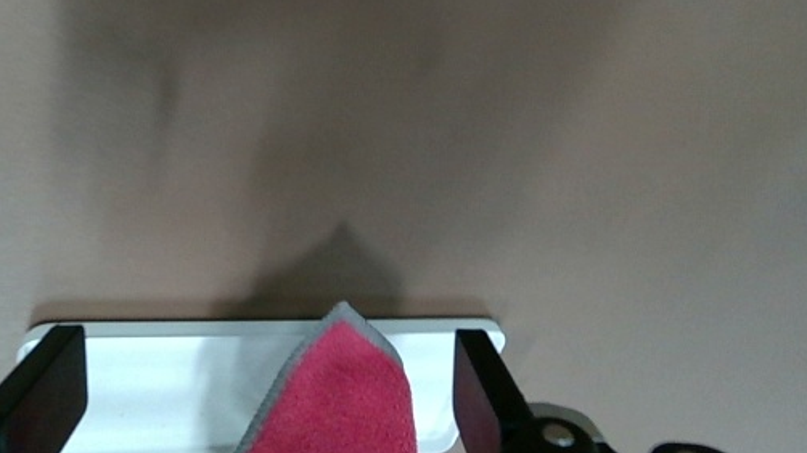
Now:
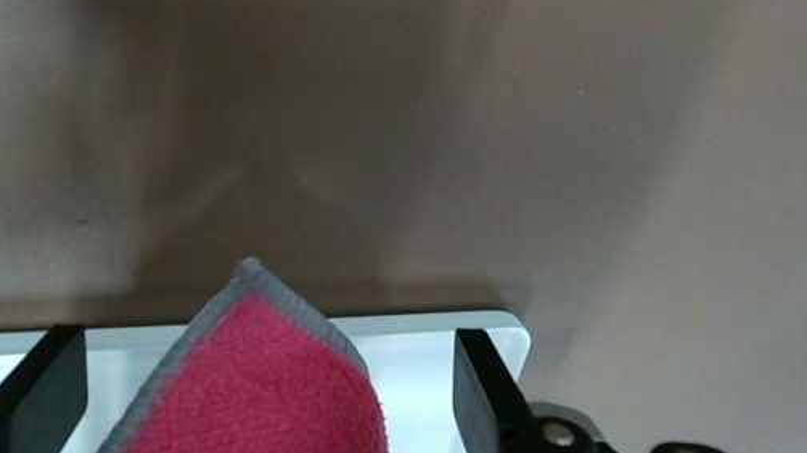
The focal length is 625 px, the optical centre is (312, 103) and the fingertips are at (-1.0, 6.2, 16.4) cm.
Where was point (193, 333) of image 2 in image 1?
[298, 356]
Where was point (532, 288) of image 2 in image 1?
[509, 301]
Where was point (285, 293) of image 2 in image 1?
[362, 325]
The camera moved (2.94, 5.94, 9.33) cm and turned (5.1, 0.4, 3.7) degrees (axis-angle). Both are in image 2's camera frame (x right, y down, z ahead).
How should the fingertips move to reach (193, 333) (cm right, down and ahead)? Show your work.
In image 1: (298, 356)
Lens distortion: small
Without the rotation = (298, 356) rotated by (-5.1, -0.4, -3.7) degrees = (312, 424)
Shift in x = 312 - 193 = 119 px
Pixels from centre = 312 - 312 = 0 px
Depth = (focal length · move right - pixels from centre · move ahead) / shift = (625 · 2.94 - 0 · 9.33) / 119 = (1837.5 - 0) / 119 = 1837.5 / 119 = 15.4 cm
Right of the camera = (x - centre x) · depth / focal length = (193 - 312) · 15.4 / 625 = -2.9 cm
Down from the camera = (y - centre y) · depth / focal length = (333 - 103) · 15.4 / 625 = 5.7 cm
Offset = (right, down, depth) - fingertips = (-2.9, 5.7, 15.4) - (-1.0, 6.2, 16.4) = (-1.9, -0.5, -1.0) cm
Would the fingertips close on that exact spot? yes
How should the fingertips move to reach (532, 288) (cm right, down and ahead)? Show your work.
In image 1: (509, 301)
Lens distortion: small
Without the rotation = (509, 301) rotated by (-5.1, -0.4, -3.7) degrees = (525, 350)
Shift in y = 350 - 288 = 62 px
Pixels from centre = 350 - 103 = 247 px
Depth = (focal length · move down - pixels from centre · move ahead) / shift = (625 · 5.94 - 247 · 9.33) / 62 = (3712.5 - 2304.51) / 62 = 1407.99 / 62 = 22.7 cm
Right of the camera = (x - centre x) · depth / focal length = (532 - 312) · 22.7 / 625 = 8.0 cm
Down from the camera = (y - centre y) · depth / focal length = (288 - 103) · 22.7 / 625 = 6.7 cm
Offset = (right, down, depth) - fingertips = (8.0, 6.7, 22.7) - (-1.0, 6.2, 16.4) = (9.0, 0.5, 6.3) cm
Would the fingertips close on that exact spot? no
